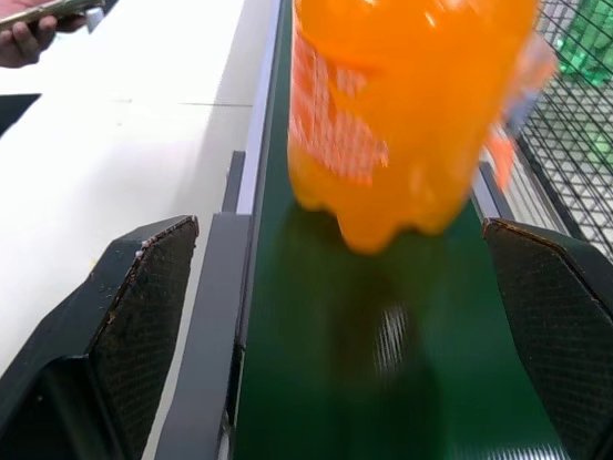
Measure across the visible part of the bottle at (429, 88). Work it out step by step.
Real size ≈ 5.7 cm
Edges: (292, 83), (506, 92)
Apparent size = √((506 − 292)² + (92 − 83)²) = 214 px
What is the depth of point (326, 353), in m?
0.123
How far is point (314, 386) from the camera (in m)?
0.116
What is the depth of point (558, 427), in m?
0.072
